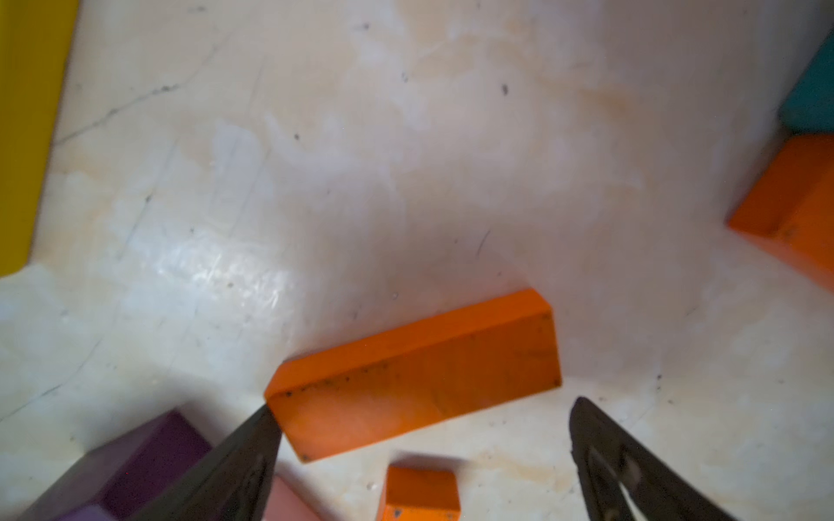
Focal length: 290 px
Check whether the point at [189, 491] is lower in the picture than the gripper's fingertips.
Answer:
yes
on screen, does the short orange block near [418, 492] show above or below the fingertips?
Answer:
below
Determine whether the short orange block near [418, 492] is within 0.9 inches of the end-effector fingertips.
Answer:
no
